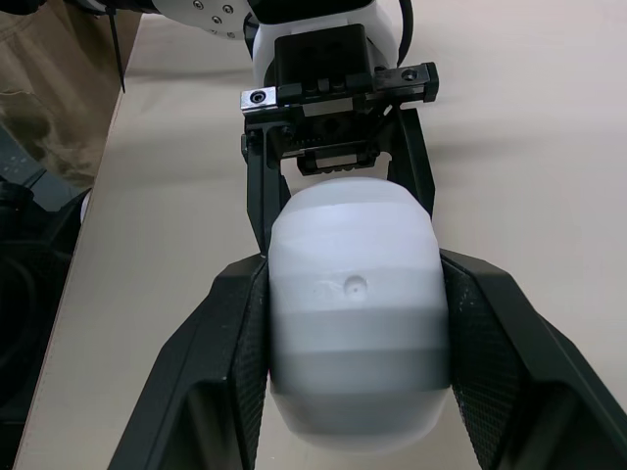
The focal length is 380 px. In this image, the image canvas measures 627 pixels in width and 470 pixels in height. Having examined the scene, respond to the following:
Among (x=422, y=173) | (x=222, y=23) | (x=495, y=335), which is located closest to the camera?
(x=495, y=335)

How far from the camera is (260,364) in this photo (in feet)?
0.243

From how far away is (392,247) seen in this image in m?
0.079

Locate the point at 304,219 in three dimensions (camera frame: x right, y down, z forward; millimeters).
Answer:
(-3, -4, 85)

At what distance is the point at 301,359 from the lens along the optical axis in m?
0.075

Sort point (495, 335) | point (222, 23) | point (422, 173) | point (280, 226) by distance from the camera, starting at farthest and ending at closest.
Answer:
point (222, 23) > point (422, 173) > point (280, 226) > point (495, 335)

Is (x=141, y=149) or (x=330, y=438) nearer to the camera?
(x=330, y=438)

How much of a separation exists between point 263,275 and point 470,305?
0.137 ft

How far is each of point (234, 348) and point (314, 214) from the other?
0.113 feet

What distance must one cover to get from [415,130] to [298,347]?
3.91 inches

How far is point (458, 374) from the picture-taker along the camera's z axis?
0.078 m

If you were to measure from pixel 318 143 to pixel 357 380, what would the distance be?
0.367 ft

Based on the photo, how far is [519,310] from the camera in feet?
0.211

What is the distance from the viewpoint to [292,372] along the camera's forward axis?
7.6 centimetres

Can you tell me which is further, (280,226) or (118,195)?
(118,195)

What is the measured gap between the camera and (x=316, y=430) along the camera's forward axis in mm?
78

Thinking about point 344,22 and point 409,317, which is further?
point 344,22

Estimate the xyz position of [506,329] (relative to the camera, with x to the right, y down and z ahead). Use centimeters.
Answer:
(3.1, 1.5, 6.2)

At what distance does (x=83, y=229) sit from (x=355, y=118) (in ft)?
0.618

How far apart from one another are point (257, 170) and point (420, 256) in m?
0.081

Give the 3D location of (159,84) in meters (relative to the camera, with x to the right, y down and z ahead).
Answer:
(-0.114, -0.111, 0.276)

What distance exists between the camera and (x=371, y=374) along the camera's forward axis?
72 millimetres

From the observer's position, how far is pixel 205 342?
64mm
